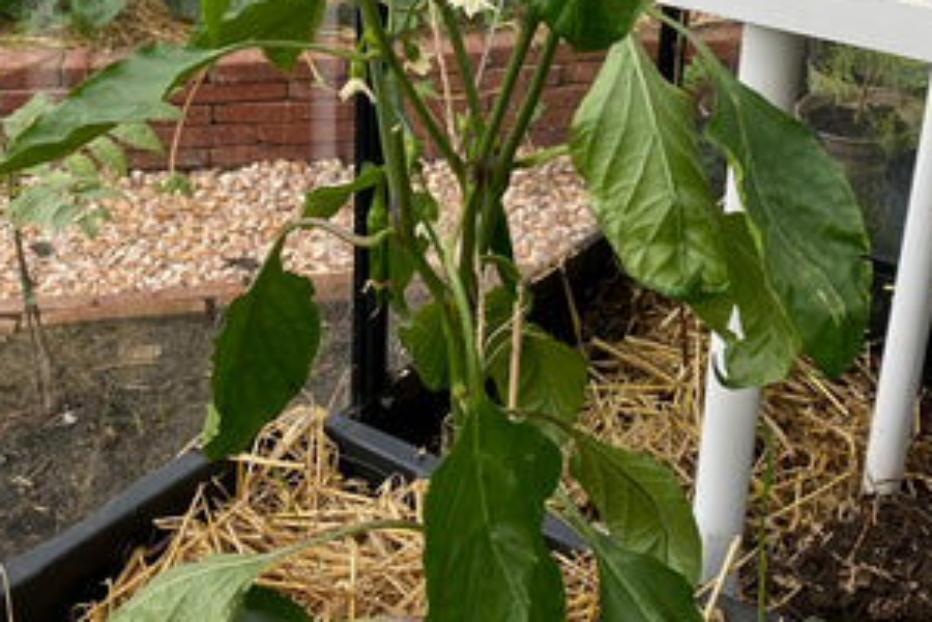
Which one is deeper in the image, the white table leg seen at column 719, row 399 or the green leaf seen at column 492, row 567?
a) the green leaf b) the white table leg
b) the white table leg
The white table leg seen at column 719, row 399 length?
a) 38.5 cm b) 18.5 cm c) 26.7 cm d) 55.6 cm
a) 38.5 cm
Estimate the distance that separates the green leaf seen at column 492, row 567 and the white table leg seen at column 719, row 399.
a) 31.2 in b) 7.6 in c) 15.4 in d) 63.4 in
c) 15.4 in
